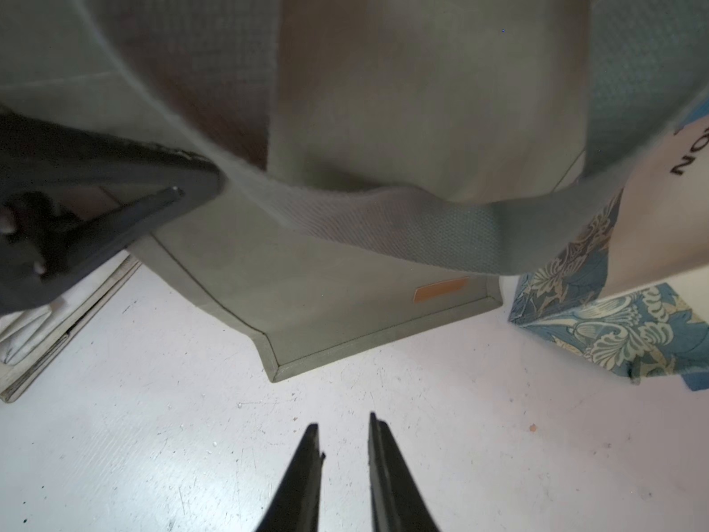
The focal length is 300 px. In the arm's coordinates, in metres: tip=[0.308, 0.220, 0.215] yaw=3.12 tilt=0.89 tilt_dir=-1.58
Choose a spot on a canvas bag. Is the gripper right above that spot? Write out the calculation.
Canvas bag: at (263, 280)
Going straight down, the gripper lands at: (353, 423)
Error right in the image ≈ -0.058 m
Error up in the image ≈ 0.078 m
Image right, in the arm's axes = (cos(yaw), sin(yaw)) = (cos(3.12), sin(3.12)) = (-1.000, 0.022)
Image up, in the arm's axes = (-sin(yaw), cos(yaw)) = (-0.022, -1.000)
Move = error right * image right + error up * image up = -0.058 * (-1.000, 0.022) + 0.078 * (-0.022, -1.000) = (0.056, -0.079) m
Target = tip + move = (0.308, 0.220) + (0.056, -0.079) = (0.364, 0.141) m
Distance to move = sqrt(0.056^2 + (-0.079)^2) = 0.097 m
Lined up (within 0.02 m)? 0.097 >= 0.02, so no
